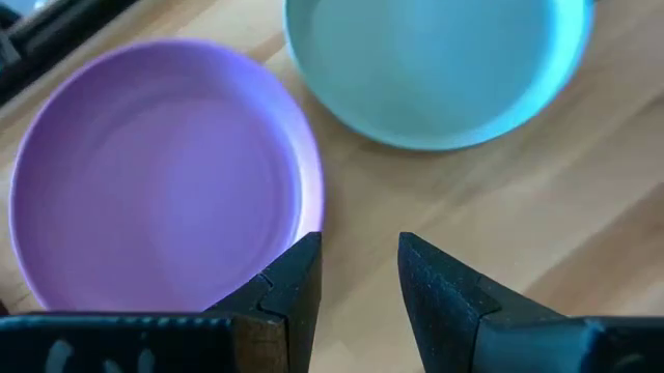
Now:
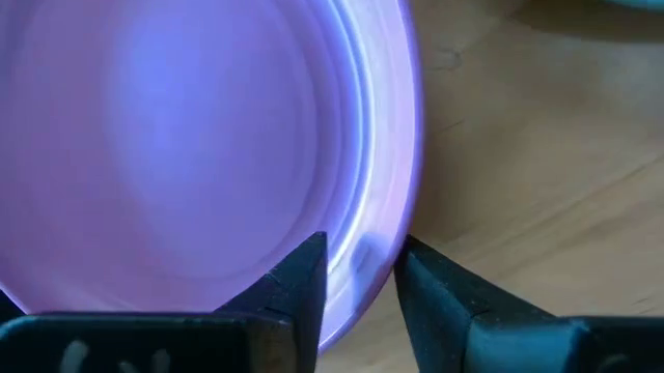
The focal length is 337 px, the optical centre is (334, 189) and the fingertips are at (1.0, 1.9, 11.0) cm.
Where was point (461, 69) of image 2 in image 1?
[340, 172]
